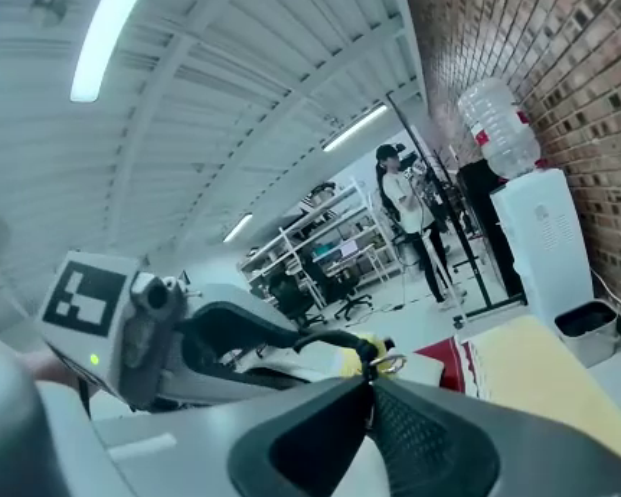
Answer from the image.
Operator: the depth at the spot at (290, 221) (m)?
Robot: 4.927
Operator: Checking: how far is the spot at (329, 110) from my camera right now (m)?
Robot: 3.227
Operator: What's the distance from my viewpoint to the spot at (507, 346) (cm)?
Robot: 18.0
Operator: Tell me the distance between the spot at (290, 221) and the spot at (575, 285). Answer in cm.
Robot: 477.0
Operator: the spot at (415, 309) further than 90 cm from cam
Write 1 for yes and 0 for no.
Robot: 1
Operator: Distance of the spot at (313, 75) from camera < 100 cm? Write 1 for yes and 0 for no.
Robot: 0
